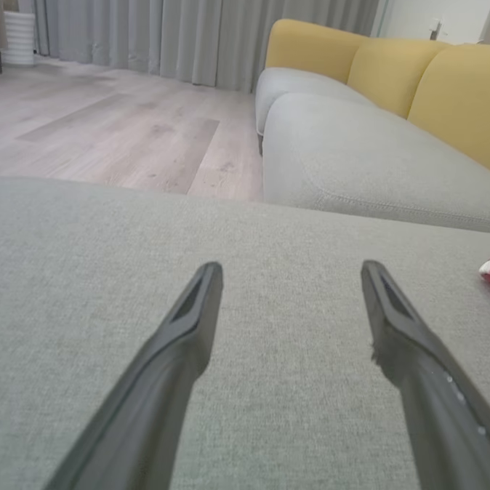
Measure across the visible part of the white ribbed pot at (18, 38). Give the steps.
True size ≈ 34.3 cm
Edges: (18, 12), (18, 65)
Size in the image = 65 − 12 = 53 px
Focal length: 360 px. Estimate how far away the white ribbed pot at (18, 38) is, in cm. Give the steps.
Distance = focal length × true size / size in the image = 360 × 34.3 / 53 = 233.0 cm
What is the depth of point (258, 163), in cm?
166.1
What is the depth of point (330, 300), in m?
0.258
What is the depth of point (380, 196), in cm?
61.3
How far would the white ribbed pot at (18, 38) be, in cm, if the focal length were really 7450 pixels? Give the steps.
Distance = focal length × true size / size in the image = 7450 × 34.3 / 53 = 4821.4 cm
